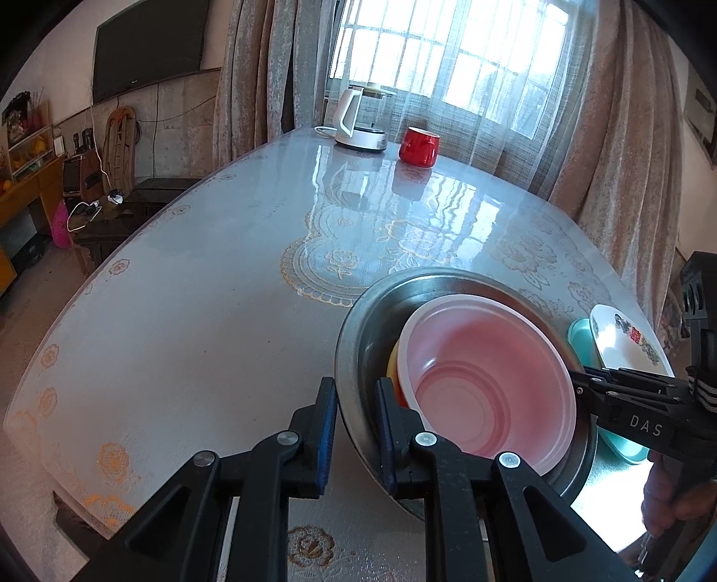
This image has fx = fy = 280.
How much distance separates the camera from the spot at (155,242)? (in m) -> ~0.238 metres
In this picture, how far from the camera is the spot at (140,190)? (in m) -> ~1.053 metres
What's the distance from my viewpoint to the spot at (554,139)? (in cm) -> ~76.8 centimetres
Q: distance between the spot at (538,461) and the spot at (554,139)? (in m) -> ~1.291 metres
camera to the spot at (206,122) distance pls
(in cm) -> ~96.0 centimetres
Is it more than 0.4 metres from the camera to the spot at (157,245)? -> no
